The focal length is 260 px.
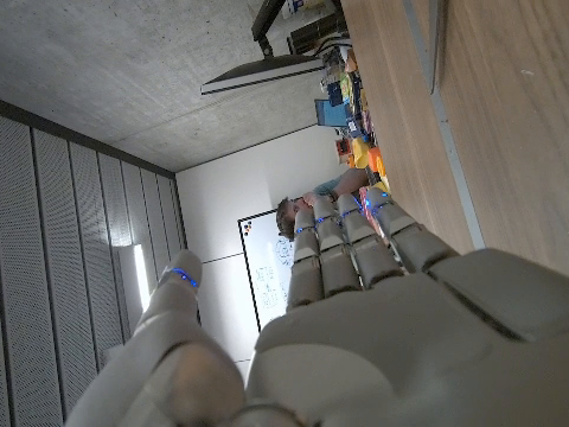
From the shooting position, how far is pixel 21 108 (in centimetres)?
138.2

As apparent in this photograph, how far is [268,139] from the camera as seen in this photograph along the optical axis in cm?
246.4

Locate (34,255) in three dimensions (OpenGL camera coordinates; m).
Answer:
(-1.249, -0.194, -1.260)

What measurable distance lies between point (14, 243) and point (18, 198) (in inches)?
8.34

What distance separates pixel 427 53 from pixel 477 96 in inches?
3.20

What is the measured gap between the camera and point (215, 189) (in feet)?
8.263

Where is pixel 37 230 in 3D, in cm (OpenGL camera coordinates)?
(-126.9, -8.2, -129.9)

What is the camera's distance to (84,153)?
1.686 metres

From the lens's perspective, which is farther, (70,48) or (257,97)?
(257,97)

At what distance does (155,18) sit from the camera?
1.112m

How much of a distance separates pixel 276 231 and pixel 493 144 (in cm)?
193.1

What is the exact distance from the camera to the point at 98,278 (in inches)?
61.21

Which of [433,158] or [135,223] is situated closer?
[433,158]

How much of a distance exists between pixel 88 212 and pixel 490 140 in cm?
196.6

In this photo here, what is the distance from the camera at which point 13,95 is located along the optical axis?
1.291m

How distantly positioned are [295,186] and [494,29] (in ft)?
7.307

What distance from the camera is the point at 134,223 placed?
195.0cm

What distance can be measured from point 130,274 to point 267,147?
4.891 ft

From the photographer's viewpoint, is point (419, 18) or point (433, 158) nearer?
point (419, 18)

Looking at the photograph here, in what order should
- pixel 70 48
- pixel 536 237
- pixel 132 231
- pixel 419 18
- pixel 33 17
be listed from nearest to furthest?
pixel 536 237, pixel 419 18, pixel 33 17, pixel 70 48, pixel 132 231

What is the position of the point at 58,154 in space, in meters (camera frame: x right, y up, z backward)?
(-1.332, 0.316, -1.514)

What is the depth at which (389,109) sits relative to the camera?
0.404 m

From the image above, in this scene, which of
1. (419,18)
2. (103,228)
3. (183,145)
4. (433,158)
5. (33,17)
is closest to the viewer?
(419,18)
